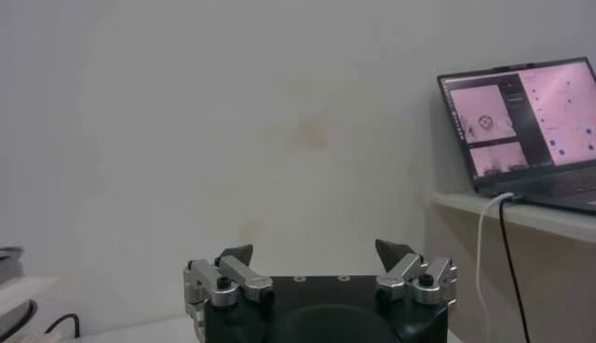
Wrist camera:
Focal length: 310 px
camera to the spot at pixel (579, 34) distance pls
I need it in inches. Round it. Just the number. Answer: 28
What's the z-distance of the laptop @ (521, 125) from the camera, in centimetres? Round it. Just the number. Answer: 62
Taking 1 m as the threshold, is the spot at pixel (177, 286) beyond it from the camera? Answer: no
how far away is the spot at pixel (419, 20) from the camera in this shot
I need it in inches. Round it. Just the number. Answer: 26
